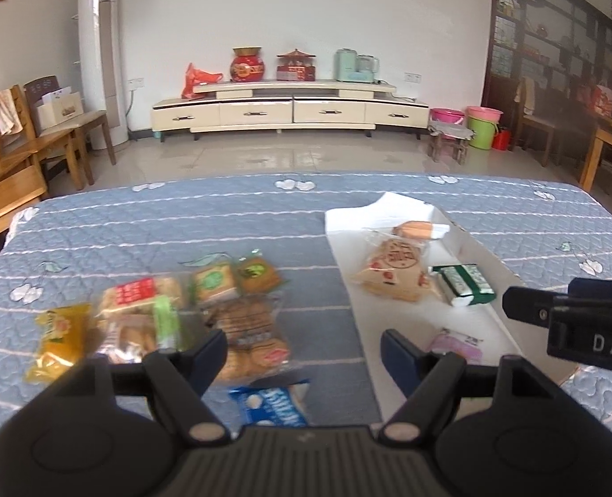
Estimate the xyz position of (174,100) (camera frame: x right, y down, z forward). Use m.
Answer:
(-1.102, -1.255, 2.480)

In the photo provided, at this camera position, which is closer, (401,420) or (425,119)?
(401,420)

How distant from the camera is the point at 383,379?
0.258 m

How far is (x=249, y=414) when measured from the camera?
0.683 ft

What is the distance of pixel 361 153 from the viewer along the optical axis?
2332mm

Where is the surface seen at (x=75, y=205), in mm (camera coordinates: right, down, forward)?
(-432, -85, 517)

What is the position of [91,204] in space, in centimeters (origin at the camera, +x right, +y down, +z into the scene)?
(-39.3, -8.4, 51.8)

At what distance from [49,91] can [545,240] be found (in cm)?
270.1

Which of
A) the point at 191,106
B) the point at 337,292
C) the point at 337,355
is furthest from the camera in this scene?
the point at 191,106

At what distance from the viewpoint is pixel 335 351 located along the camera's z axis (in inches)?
11.26

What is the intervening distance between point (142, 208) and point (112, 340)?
33.1 centimetres

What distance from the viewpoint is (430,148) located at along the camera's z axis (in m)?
2.251

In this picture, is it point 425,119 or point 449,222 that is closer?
point 449,222

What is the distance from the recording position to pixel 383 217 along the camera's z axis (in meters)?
0.447

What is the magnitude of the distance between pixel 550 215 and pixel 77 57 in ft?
11.165

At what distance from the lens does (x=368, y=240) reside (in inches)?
16.71

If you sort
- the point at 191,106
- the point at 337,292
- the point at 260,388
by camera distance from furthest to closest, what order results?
1. the point at 191,106
2. the point at 337,292
3. the point at 260,388

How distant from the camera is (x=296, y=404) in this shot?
0.215 metres

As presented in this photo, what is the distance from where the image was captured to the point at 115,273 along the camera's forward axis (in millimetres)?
364

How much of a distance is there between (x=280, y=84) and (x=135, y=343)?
8.257 feet

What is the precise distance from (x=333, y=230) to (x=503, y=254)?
24.5cm

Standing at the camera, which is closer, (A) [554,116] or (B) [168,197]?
(B) [168,197]

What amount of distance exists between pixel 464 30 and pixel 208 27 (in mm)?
2247
